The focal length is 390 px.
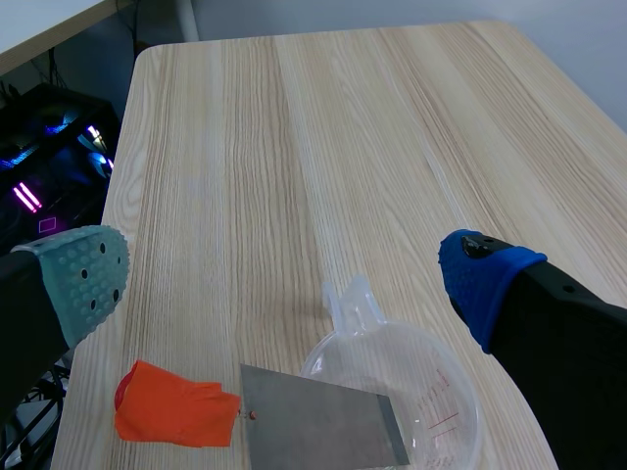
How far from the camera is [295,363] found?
28.7 cm

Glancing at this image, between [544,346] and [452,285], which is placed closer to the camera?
[544,346]

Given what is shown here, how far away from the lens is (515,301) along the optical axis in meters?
0.09

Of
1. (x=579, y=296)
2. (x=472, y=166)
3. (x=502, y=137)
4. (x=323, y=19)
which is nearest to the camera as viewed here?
(x=579, y=296)

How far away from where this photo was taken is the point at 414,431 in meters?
0.26

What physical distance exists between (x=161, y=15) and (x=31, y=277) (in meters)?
0.98

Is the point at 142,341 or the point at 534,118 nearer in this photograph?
the point at 142,341

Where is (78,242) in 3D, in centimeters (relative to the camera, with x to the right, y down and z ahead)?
(-5.6, 0.2, 8.9)

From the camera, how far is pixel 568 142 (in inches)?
17.33

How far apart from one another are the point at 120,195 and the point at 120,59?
2.531ft

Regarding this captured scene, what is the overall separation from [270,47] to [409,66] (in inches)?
8.02

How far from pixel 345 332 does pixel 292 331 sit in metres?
0.09

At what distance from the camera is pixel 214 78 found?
51.2cm

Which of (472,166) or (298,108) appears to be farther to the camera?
(298,108)

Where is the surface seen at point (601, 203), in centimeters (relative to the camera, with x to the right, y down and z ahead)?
(28.6, -3.0, 38.4)

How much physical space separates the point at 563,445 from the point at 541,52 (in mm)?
641

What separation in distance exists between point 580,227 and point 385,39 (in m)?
0.39

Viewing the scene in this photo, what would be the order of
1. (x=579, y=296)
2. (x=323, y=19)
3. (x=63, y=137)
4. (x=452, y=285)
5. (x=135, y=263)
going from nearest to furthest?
(x=579, y=296) → (x=452, y=285) → (x=135, y=263) → (x=323, y=19) → (x=63, y=137)

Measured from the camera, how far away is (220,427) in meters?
0.26

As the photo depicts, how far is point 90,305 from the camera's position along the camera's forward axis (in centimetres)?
9.5

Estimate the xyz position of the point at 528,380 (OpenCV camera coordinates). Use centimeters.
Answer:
(4.6, 3.3, 8.4)

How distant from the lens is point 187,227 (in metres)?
0.36

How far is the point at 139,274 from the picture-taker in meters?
0.33
